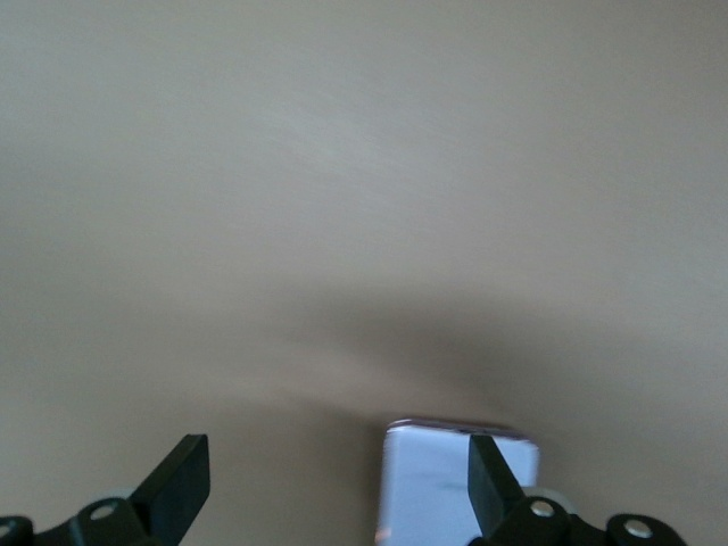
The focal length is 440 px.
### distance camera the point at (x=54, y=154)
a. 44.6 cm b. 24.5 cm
b. 24.5 cm

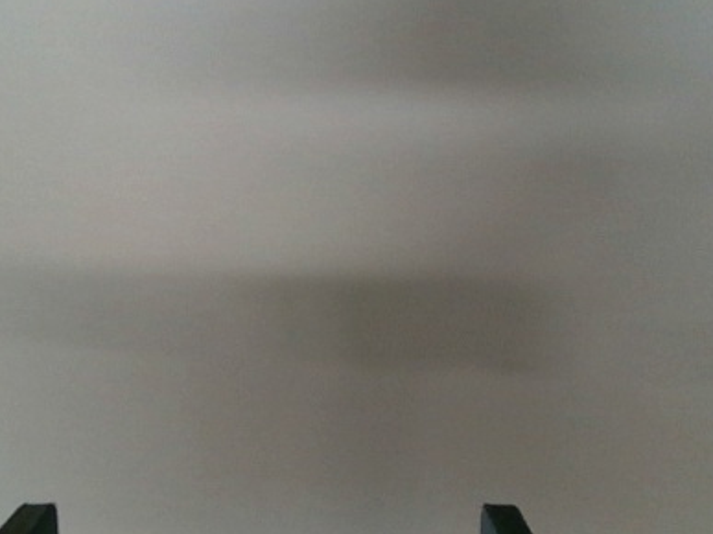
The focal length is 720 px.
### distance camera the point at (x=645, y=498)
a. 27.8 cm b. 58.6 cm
a. 27.8 cm

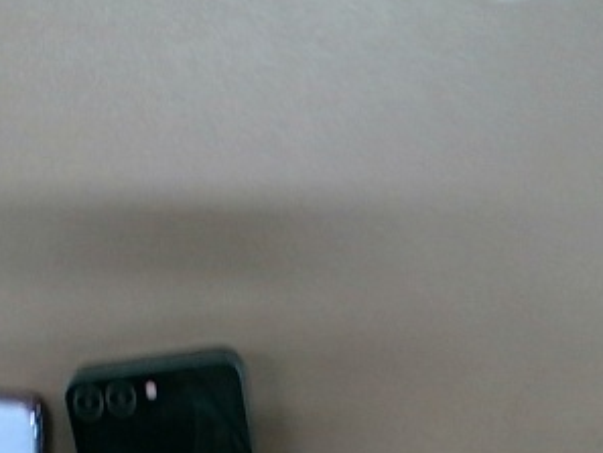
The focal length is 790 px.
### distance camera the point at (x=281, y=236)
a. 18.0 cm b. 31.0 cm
b. 31.0 cm

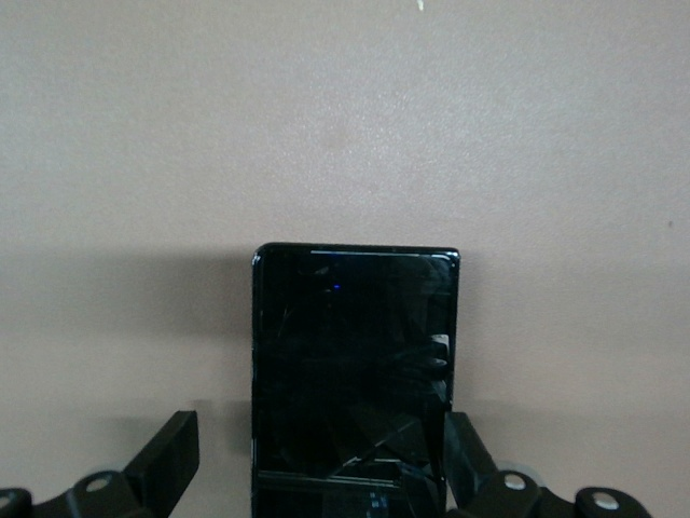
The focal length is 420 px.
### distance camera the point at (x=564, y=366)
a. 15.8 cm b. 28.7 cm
a. 15.8 cm

